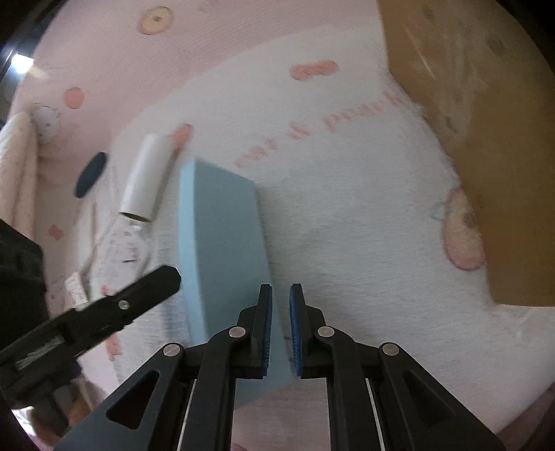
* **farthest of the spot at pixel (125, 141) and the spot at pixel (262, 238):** spot at pixel (125, 141)
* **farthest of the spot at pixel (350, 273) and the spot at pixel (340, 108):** spot at pixel (340, 108)
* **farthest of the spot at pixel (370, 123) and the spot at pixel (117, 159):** spot at pixel (117, 159)
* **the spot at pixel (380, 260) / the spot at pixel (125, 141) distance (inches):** 19
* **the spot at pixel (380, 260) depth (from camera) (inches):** 5
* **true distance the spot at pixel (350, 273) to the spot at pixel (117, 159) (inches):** 18
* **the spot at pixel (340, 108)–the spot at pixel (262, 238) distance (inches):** 6
